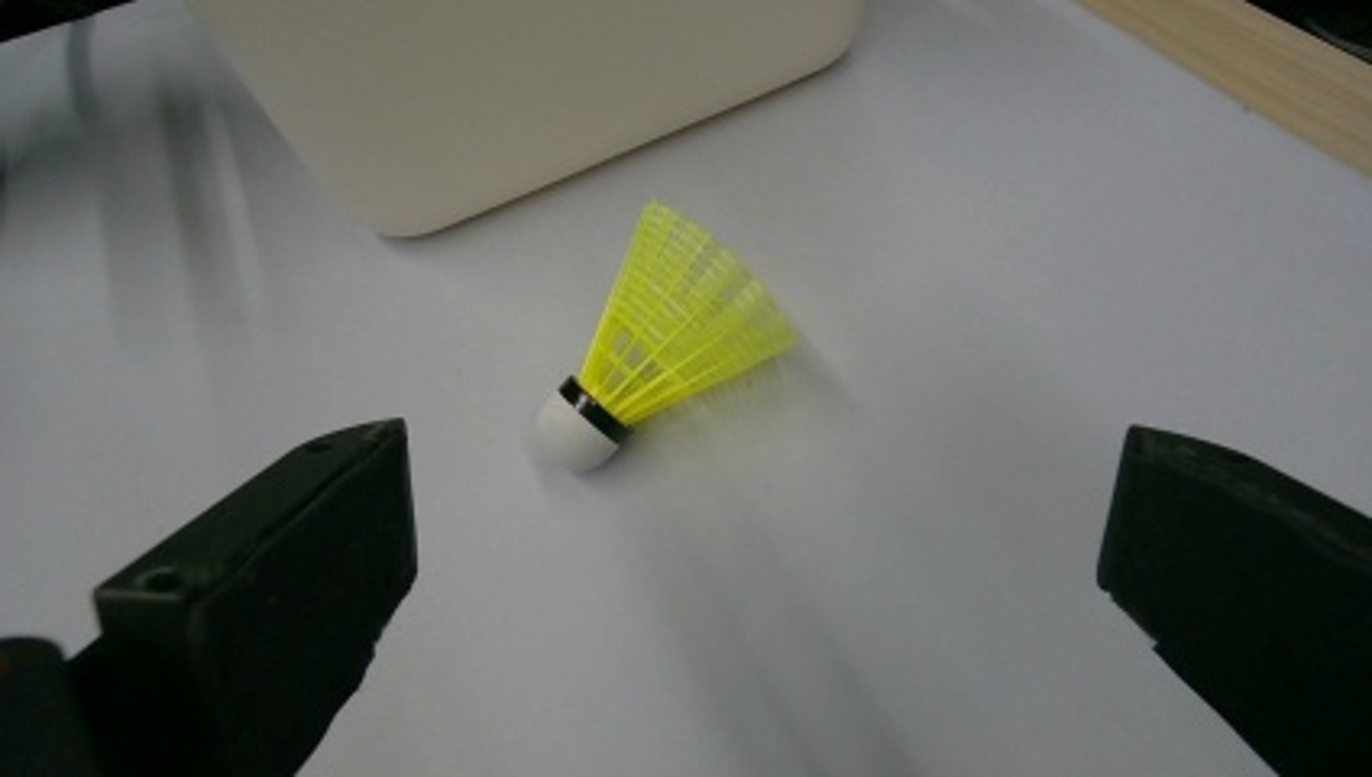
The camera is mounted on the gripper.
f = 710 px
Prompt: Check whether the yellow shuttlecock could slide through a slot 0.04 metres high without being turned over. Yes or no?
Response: no

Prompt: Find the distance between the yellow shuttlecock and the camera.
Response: 0.203 metres

